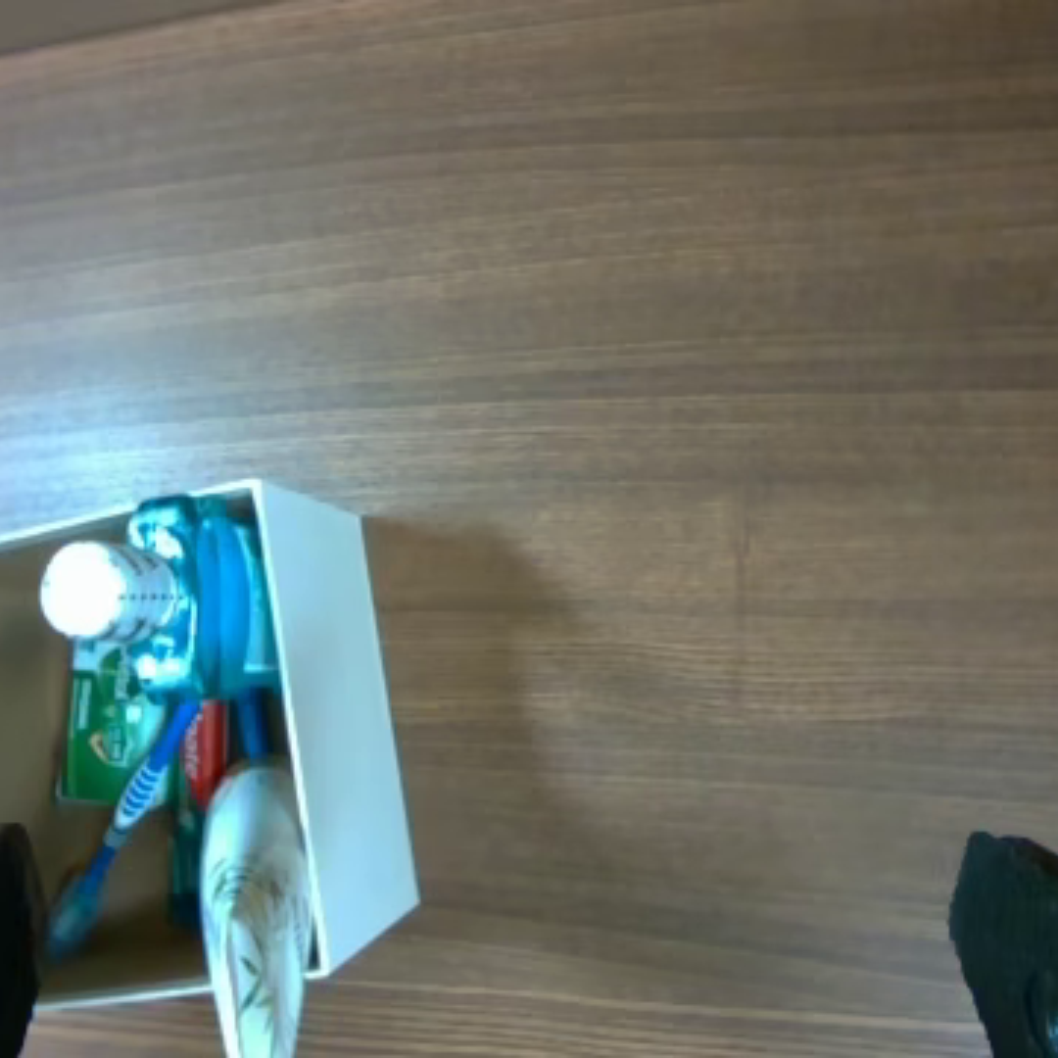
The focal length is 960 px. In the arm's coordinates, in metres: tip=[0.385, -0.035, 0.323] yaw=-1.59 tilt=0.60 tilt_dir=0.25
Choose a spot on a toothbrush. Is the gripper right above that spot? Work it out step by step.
Toothbrush: at (77, 906)
Going straight down, the gripper lands at: (662, 714)
Error right in the picture ≈ -0.276 m
Error up in the picture ≈ -0.094 m
Picture right, in the arm's axes = (cos(yaw), sin(yaw)) = (cos(-1.59), sin(-1.59)) = (-0.019, -1.000)
Picture up, in the arm's axes = (-sin(yaw), cos(yaw)) = (1.000, -0.019)
Move = error right × picture right + error up × picture up = -0.276 × (-0.019, -1.000) + (-0.094) × (1.000, -0.019) = (-0.089, 0.278) m
New position = tip + move = (0.385, -0.035) + (-0.089, 0.278) = (0.296, 0.243) m
Length of the move = √((-0.089)² + 0.278²) = 0.292 m
Lined up (within 0.02 m)? 0.292 ≥ 0.02, so no
